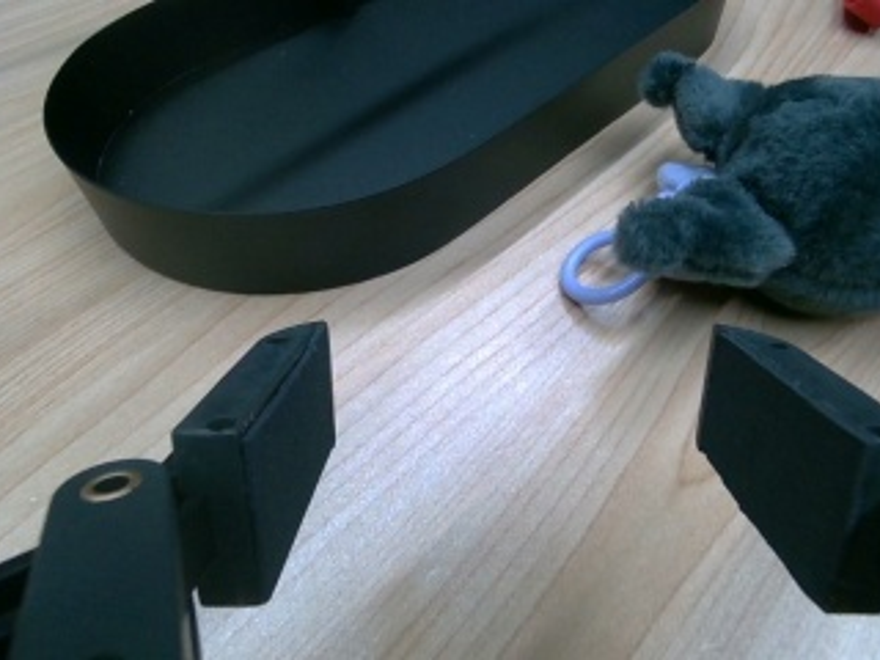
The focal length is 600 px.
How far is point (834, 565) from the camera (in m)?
0.069
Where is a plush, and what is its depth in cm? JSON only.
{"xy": [829, 218], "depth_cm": 13.7}
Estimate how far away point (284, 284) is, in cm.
17.1
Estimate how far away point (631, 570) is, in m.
0.125
